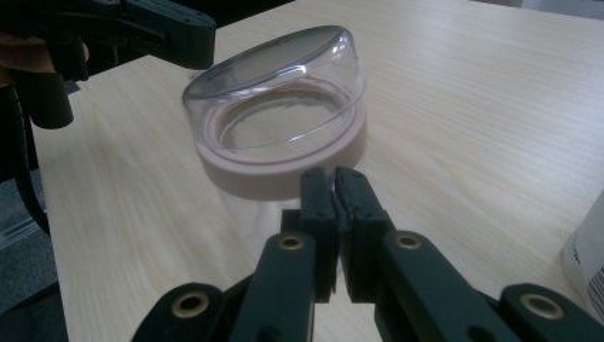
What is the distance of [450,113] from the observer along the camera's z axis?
267 mm

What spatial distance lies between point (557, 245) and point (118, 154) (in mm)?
348

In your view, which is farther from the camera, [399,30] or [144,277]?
[399,30]

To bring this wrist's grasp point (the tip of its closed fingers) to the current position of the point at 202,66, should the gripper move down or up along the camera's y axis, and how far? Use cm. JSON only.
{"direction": "up", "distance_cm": 6.2}

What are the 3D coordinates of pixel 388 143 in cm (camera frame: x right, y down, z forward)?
(7.1, -2.2, 25.2)

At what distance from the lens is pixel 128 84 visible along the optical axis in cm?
40.3

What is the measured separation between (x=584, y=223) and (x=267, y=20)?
0.476m

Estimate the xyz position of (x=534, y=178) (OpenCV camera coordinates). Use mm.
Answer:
(156, 5, 206)

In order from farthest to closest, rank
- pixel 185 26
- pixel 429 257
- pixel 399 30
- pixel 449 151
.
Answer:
pixel 399 30 > pixel 449 151 > pixel 185 26 > pixel 429 257

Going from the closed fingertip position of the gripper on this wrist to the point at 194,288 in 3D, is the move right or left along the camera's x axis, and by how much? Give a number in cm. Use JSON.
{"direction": "left", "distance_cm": 2.8}

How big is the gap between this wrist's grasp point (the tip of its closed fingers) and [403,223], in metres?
0.105

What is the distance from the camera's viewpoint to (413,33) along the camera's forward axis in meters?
0.387

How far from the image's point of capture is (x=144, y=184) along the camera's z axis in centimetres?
26.2

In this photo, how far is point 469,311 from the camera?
4.9 centimetres

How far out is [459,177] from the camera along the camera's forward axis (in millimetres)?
216

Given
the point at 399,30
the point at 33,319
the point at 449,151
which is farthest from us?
the point at 399,30

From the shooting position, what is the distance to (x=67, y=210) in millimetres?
253

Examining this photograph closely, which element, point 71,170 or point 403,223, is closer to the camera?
point 403,223

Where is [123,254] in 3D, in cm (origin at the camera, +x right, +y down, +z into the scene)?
(-12.3, 5.8, 21.3)

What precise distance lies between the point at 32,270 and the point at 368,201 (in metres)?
1.226

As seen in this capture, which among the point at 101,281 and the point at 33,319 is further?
the point at 33,319

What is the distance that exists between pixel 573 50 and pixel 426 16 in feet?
0.573

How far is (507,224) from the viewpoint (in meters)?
0.185

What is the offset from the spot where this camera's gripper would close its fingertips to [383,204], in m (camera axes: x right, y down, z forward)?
(0.047, 0.016, 0.097)

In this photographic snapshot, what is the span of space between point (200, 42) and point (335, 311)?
15.6cm

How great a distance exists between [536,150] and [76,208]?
0.360 metres

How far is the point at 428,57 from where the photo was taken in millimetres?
339
